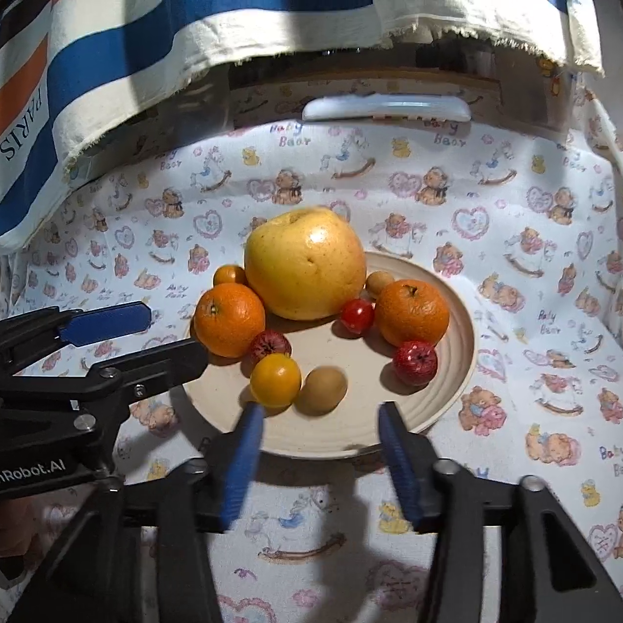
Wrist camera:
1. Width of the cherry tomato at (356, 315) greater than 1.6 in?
Nope
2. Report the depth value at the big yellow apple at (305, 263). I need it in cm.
Around 18.3 cm.
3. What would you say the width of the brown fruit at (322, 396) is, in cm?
Just about 2.2 cm.
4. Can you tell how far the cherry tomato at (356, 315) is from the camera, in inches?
That's 7.8 in.
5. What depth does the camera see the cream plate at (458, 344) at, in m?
The cream plate at (458, 344) sits about 0.178 m away.
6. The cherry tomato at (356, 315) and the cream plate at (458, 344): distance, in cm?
It's about 7.0 cm.
